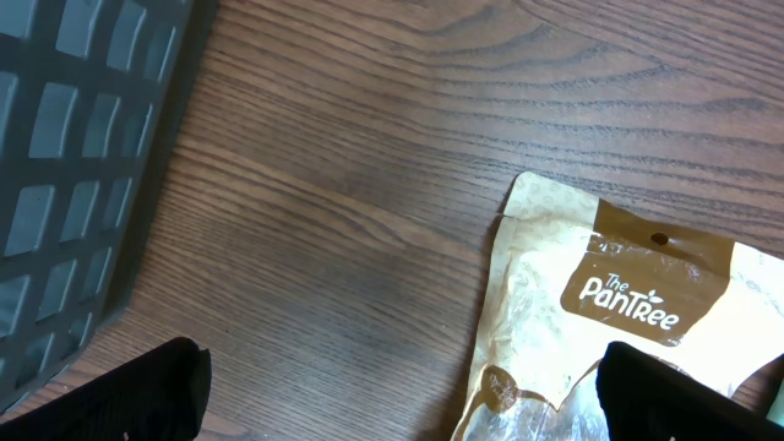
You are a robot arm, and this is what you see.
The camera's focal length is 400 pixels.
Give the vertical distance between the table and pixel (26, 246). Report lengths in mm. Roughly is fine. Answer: 99 millimetres.
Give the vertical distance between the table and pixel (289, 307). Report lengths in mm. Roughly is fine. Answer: 0 millimetres.
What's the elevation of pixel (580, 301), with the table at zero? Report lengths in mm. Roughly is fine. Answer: 18 millimetres.
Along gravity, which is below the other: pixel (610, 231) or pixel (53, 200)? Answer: Pixel (610, 231).
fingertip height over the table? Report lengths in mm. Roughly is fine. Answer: 134 millimetres.
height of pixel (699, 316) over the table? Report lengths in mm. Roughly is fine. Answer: 17 millimetres.
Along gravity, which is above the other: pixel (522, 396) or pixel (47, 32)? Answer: Pixel (47, 32).
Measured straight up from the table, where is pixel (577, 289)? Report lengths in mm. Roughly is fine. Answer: 19 millimetres.
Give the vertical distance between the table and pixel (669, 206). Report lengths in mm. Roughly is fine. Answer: 0 millimetres.
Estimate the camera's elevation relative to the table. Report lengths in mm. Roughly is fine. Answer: 223 millimetres.
